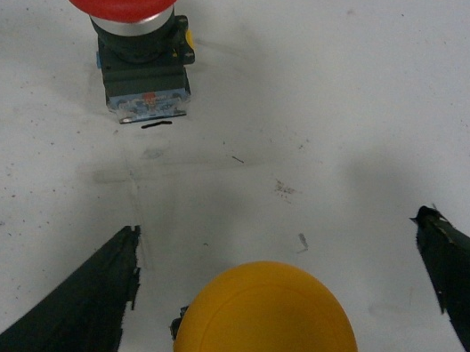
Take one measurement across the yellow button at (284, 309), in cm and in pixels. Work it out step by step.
Physical span ≈ 3.4 cm
Edge pixels: (187, 309), (343, 309)
Span in the image = 343 − 187 = 156 px
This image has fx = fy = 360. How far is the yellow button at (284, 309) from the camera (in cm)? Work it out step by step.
Depth = focal length × physical span / span in the image = 360 × 3.4 / 156 = 7.8 cm
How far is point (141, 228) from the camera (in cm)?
15.0
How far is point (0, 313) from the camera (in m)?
0.132
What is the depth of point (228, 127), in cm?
17.3
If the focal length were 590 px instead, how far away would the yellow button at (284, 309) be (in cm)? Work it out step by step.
Depth = focal length × physical span / span in the image = 590 × 3.4 / 156 = 12.9 cm
